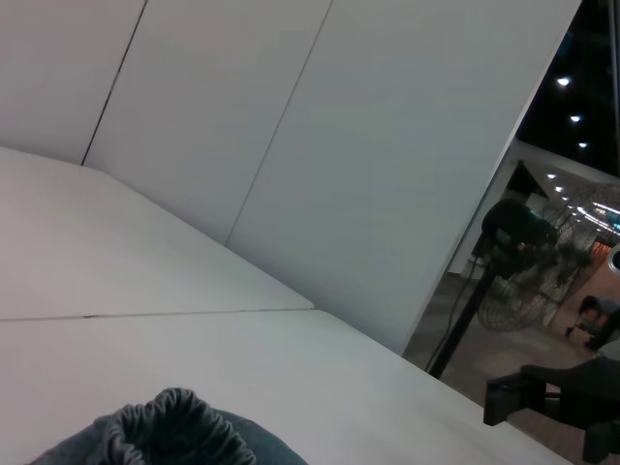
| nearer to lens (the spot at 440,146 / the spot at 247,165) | spot at 440,146 |
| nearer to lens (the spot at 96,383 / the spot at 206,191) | spot at 96,383 |
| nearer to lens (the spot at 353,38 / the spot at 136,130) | spot at 353,38 |
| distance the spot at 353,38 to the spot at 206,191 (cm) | 37.8 |
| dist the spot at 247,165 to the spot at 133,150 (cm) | 26.2 |
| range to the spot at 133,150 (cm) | 117.3 |
